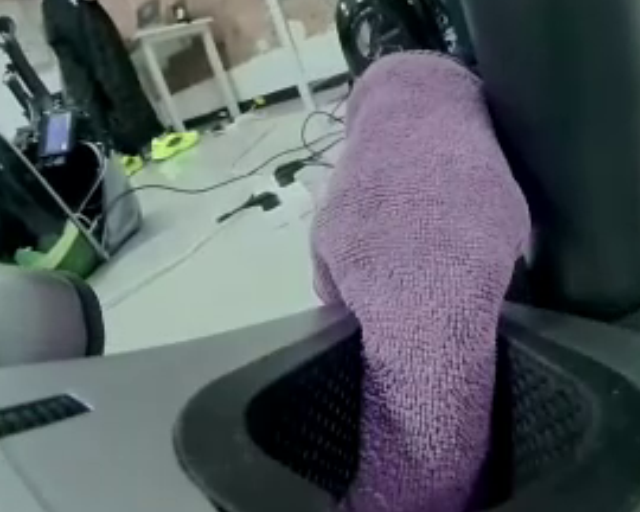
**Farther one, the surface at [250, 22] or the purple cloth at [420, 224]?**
the surface at [250, 22]

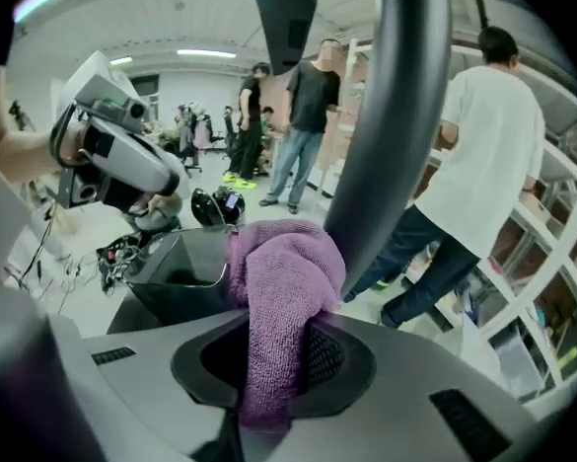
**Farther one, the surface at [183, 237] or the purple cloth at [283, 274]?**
the surface at [183, 237]

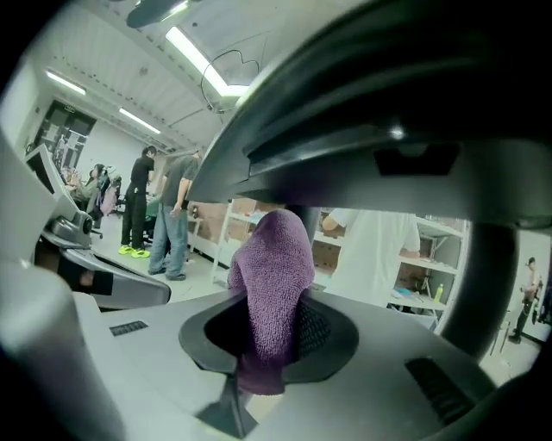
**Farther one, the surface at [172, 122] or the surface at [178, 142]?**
the surface at [178, 142]

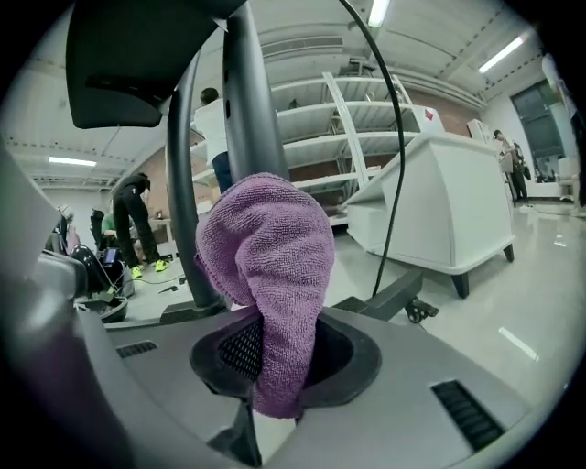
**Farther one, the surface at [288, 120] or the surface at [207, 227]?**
the surface at [288, 120]

